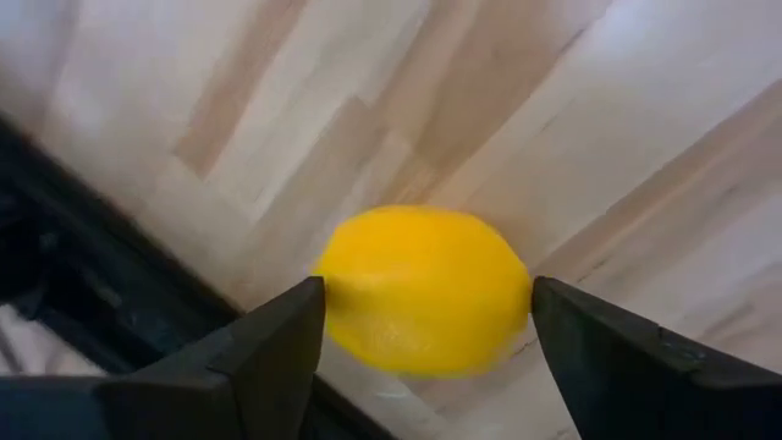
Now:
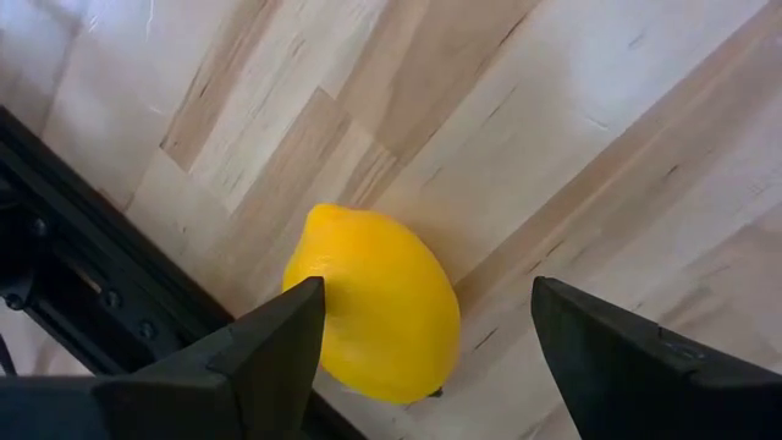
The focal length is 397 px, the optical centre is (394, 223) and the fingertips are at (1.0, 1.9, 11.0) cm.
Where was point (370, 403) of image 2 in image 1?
[402, 404]
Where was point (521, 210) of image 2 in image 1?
[571, 223]
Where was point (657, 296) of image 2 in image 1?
[703, 310]
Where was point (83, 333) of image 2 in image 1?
[99, 343]
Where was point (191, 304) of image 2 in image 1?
[210, 313]
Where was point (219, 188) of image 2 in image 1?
[242, 196]
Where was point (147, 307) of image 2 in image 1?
[164, 317]
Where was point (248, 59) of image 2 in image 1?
[271, 62]
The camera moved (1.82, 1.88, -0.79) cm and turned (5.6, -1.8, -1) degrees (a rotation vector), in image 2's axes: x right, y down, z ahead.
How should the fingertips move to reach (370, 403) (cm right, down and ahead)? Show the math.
Match in image 1: (402, 404)
Lens distortion: small
Without the rotation = (402, 404) rotated by (-5.6, 1.8, 1) degrees = (412, 454)
Parallax in y = 454 - 403 = 51 px
Pixels from centre = 454 - 223 = 231 px
Depth = (focal length * move down - pixels from centre * move ahead) / parallax = (397 * 1.88 - 231 * (-0.79)) / 51 = (746.36 - (-182.49)) / 51 = 928.85 / 51 = 18.2 cm
Right of the camera = (x - centre x) * depth / focal length = (370 - 394) * 18.2 / 397 = -1.1 cm
Down from the camera = (y - centre y) * depth / focal length = (403 - 223) * 18.2 / 397 = 8.3 cm
Offset = (right, down, depth) - fingertips = (-1.1, 8.3, 18.2) - (1.0, 1.9, 11.0) = (-2.1, 6.4, 7.2) cm
Would closing now pinch that exact spot? no
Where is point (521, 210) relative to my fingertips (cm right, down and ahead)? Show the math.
Match in image 1: (571, 223)
Lens distortion: small
Without the rotation = (571, 223) rotated by (-5.6, 1.8, 1) degrees = (587, 265)
Parallax in x = 587 - 521 = 66 px
Pixels from centre = 587 - 394 = 193 px
Depth = (focal length * move right - pixels from centre * move ahead) / parallax = (397 * 1.82 - 193 * (-0.79)) / 66 = (722.54 - (-152.47)) / 66 = 875.01 / 66 = 13.3 cm
Right of the camera = (x - centre x) * depth / focal length = (521 - 394) * 13.3 / 397 = 4.3 cm
Down from the camera = (y - centre y) * depth / focal length = (210 - 223) * 13.3 / 397 = -0.4 cm
Offset = (right, down, depth) - fingertips = (4.3, -0.4, 13.3) - (1.0, 1.9, 11.0) = (3.3, -2.3, 2.3) cm
Would closing now pinch that exact spot? no
